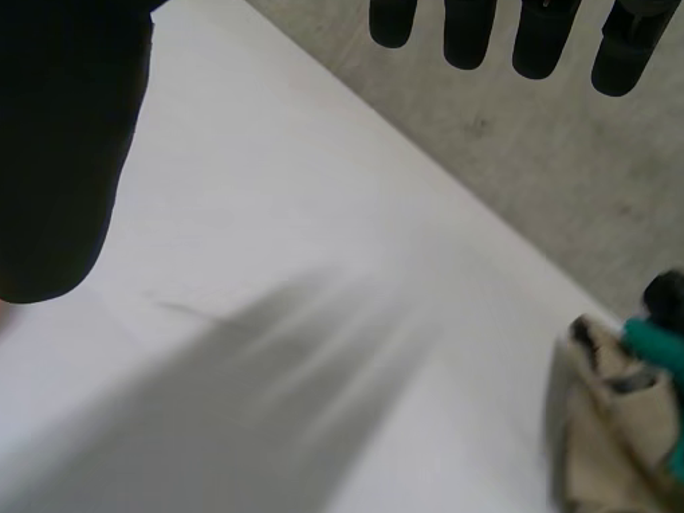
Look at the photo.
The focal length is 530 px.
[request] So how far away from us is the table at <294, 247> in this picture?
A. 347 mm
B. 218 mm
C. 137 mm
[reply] A.
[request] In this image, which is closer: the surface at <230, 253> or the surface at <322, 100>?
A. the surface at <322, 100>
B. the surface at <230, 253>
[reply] B.
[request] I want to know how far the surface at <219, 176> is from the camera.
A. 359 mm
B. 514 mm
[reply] A.
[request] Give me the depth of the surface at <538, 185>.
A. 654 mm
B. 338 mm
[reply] A.
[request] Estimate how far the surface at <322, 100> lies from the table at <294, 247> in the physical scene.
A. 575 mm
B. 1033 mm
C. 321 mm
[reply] C.
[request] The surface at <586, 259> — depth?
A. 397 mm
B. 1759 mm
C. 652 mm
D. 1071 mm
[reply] C.
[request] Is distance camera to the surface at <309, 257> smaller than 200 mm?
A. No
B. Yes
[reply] A.
